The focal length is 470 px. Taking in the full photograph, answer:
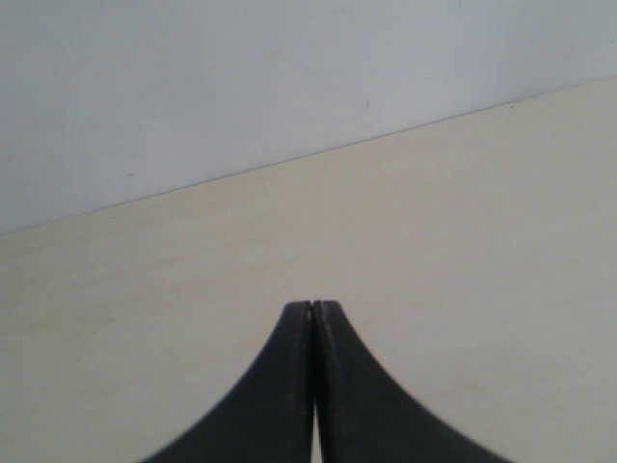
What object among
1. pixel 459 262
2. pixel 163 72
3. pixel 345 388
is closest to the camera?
pixel 345 388

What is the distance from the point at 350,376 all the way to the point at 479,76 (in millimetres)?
458

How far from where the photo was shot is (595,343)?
0.321m

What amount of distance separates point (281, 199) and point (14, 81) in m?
0.251

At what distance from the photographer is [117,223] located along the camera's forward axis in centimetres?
50.1

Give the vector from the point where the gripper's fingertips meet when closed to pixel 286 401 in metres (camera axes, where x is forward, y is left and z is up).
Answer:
(-0.046, 0.005, 0.002)

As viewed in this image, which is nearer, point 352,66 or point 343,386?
point 343,386

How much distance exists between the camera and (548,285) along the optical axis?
0.357 m

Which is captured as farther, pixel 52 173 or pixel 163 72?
pixel 52 173

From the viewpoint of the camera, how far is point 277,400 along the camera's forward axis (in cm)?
7.4

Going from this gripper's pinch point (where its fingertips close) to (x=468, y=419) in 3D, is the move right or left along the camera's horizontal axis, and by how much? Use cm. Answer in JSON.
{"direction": "right", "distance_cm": 10.1}

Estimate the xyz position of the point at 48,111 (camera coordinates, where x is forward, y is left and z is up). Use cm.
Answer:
(42.4, 22.8, 8.7)

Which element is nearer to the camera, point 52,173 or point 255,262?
point 255,262

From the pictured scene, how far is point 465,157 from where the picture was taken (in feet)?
1.532

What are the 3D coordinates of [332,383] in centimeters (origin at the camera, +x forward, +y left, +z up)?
(7.9, -0.4, -2.9)

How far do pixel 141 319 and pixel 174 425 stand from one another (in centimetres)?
10.3

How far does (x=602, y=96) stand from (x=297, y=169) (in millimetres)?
319

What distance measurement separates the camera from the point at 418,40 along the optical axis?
43.7 centimetres

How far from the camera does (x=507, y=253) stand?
0.383 meters

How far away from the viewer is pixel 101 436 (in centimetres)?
34.5

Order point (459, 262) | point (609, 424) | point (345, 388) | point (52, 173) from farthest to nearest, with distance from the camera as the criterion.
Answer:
point (52, 173) → point (459, 262) → point (609, 424) → point (345, 388)

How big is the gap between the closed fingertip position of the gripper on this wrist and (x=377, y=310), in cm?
26.1

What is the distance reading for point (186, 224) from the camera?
1.576 feet

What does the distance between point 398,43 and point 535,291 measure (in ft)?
0.798

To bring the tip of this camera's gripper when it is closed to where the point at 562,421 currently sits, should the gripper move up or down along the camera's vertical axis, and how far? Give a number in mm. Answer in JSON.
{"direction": "down", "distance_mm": 97}

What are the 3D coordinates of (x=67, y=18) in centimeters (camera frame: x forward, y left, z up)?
(37.3, 18.6, 14.9)

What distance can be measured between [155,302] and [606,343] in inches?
13.70
